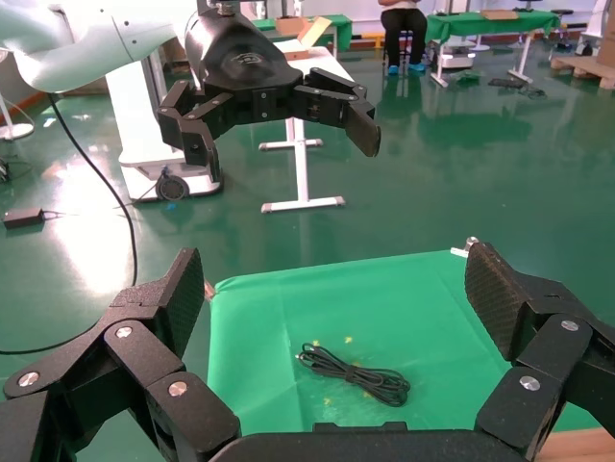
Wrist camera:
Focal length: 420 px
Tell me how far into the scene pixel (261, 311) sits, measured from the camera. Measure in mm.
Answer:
827 mm
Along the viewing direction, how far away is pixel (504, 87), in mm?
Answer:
2727 mm
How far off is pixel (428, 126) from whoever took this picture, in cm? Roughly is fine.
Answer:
220 cm
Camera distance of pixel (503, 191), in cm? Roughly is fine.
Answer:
158 cm
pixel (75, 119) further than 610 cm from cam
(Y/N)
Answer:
N
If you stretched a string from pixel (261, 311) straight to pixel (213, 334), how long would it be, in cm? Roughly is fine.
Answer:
10 cm
